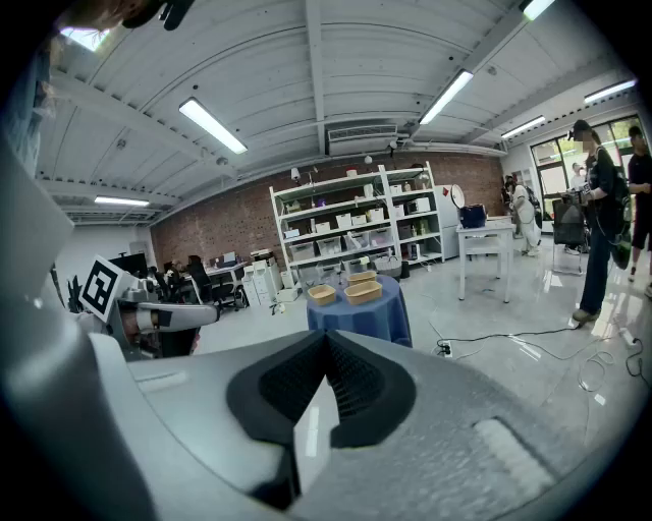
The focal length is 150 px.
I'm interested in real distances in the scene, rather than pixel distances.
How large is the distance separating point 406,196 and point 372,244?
123.0cm

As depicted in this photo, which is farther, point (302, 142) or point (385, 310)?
point (302, 142)

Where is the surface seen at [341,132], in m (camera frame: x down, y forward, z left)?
(-2.063, 2.187, -0.274)

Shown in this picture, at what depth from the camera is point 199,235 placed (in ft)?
10.496

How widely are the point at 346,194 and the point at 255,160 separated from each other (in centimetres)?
206.5

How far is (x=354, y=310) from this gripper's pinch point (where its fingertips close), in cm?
52.6

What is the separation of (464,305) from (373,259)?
1.524m

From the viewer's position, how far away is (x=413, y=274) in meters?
2.443

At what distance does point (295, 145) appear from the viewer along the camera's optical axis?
260.2 cm

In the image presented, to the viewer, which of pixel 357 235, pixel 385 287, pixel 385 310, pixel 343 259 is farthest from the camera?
pixel 343 259

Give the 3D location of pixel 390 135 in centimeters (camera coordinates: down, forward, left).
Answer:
(-222.4, 231.8, -121.2)

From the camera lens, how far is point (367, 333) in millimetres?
567

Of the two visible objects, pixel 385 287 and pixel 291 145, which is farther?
pixel 291 145

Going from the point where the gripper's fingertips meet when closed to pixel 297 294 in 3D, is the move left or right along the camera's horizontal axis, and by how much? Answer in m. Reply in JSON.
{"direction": "left", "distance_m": 0.483}

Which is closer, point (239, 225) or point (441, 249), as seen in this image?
point (441, 249)

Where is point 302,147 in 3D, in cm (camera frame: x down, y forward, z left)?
(-218.4, 271.9, 47.2)

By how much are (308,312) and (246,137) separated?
2860 millimetres

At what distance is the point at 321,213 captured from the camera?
289.4 centimetres

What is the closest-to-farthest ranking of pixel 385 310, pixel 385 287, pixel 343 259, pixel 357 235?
pixel 385 310 → pixel 385 287 → pixel 357 235 → pixel 343 259

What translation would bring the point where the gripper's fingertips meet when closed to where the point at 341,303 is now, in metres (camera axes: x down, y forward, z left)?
(0.169, 0.575, -0.081)

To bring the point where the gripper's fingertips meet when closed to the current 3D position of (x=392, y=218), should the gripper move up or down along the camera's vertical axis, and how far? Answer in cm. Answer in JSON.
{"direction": "up", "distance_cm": 68.6}

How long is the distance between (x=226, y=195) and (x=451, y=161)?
5.598m

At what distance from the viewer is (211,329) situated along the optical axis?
6.053 ft

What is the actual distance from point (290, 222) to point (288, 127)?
1.738 meters

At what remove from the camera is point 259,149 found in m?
2.441

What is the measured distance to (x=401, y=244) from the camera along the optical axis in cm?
294.5

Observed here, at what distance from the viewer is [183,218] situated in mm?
3161
